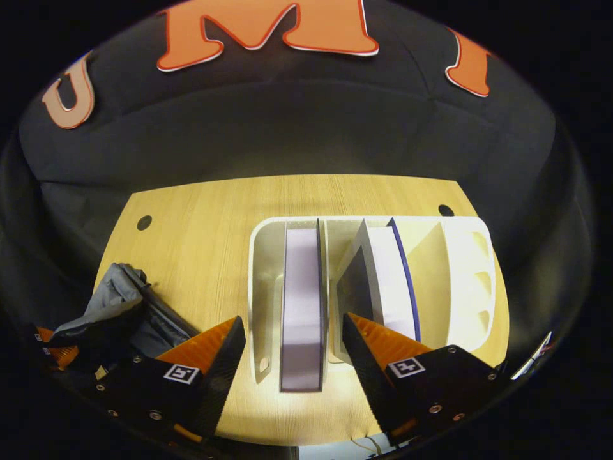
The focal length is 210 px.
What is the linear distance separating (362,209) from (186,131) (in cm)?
45.0

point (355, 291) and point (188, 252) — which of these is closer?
point (355, 291)

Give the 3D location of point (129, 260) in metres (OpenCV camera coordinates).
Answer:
(-0.472, 0.093, 0.394)

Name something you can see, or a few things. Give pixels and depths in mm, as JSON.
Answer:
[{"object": "bookshelf", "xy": [367, 281], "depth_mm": 172}]

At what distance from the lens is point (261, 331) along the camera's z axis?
0.247 metres

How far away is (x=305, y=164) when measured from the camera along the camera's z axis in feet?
1.617

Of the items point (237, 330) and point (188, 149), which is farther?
point (188, 149)

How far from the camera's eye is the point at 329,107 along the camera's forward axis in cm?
32.1

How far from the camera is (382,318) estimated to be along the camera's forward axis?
13.1cm

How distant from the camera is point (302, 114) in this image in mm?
340

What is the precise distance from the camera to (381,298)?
0.457ft

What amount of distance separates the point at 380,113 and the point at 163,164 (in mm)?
548

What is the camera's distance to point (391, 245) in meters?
0.166

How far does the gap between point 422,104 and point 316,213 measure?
1.222 ft

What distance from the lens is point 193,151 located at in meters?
0.406

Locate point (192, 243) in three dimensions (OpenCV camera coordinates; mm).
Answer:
(-265, 36, 425)

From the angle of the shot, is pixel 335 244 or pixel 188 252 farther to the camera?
pixel 188 252

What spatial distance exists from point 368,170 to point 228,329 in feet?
1.710
